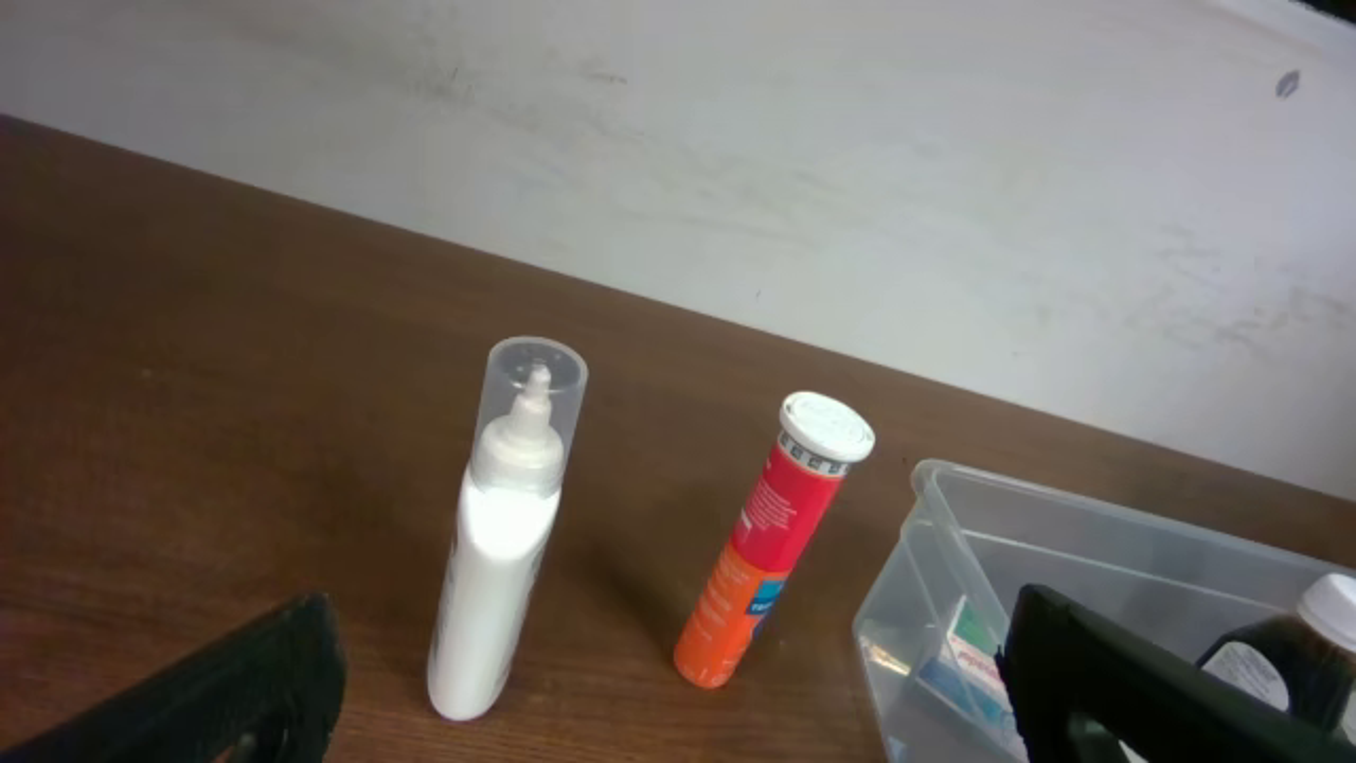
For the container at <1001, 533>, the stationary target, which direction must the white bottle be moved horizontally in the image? right
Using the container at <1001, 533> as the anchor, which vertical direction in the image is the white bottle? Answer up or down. up
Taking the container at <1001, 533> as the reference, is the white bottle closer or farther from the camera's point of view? closer
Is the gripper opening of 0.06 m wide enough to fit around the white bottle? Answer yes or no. yes
